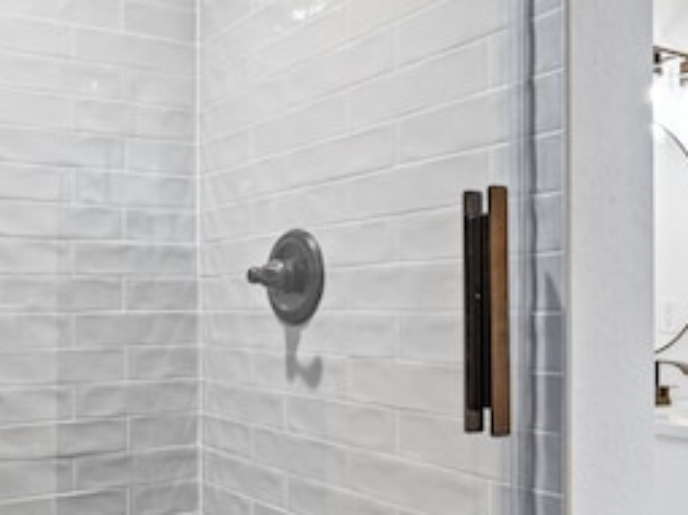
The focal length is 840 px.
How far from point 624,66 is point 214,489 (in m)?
0.80

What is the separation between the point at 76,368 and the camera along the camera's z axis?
1144mm

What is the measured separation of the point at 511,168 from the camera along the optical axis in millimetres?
1131

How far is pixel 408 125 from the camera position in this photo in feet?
3.83

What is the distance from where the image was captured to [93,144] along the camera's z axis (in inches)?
46.5

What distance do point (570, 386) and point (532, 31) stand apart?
1.47 ft

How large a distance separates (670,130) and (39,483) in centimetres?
253

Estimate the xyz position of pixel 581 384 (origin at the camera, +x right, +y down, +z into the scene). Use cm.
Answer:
(29, 16, 111)

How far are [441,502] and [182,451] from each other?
0.38 meters

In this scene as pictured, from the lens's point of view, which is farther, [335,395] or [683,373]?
[683,373]

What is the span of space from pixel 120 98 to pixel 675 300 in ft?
7.64

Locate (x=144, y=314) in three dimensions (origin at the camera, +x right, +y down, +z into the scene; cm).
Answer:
(-30, 8, 120)

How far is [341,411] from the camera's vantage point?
1.19 metres

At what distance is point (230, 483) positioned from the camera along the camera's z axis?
1.23 m

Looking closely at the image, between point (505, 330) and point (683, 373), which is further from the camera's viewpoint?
point (683, 373)

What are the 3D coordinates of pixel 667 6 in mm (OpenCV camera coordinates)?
(1036, -813, 3088)

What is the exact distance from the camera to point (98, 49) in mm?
1196

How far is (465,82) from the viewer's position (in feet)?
3.73

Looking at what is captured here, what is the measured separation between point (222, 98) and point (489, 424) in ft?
1.97

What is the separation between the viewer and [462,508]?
110cm
